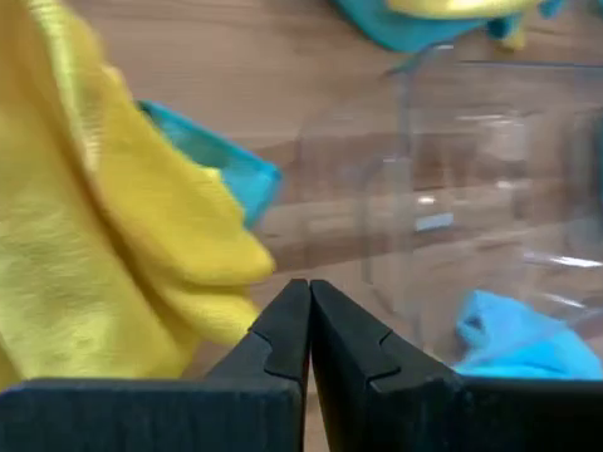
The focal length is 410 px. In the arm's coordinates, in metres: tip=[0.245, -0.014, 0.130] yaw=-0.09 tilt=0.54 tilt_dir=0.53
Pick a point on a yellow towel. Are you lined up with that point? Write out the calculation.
Yellow towel: pixel (59, 239)
Going straight down, the gripper lands at: (217, 263)
Error right in the image ≈ -0.064 m
Error up in the image ≈ 0.014 m
Image right, in the arm's axes = (cos(yaw), sin(yaw)) = (cos(-0.09), sin(-0.09)) = (0.996, -0.090)
Image up, in the arm's axes = (-sin(yaw), cos(yaw)) = (0.090, 0.996)
Move = error right * image right + error up * image up = -0.064 * (0.996, -0.090) + 0.014 * (0.090, 0.996) = (-0.062, 0.020) m
New position = tip + move = (0.245, -0.014) + (-0.062, 0.020) = (0.183, 0.006) m
Length of the move = sqrt((-0.062)^2 + 0.020^2) = 0.065 m
Lined up (within 0.02 m)? 0.065 >= 0.02, so no
